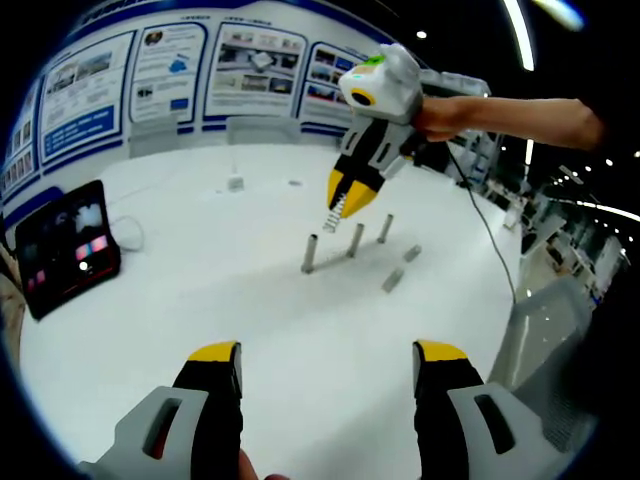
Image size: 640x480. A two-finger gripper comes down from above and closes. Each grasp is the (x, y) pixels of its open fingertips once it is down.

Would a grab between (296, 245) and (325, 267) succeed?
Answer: Yes

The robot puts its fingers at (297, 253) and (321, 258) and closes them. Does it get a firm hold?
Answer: Yes

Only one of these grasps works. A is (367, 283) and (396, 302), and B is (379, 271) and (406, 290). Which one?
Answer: B

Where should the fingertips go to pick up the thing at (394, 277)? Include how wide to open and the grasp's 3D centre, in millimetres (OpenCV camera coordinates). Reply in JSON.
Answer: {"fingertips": [[382, 274], [402, 287]], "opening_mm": 37, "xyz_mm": [105, 54, 309]}

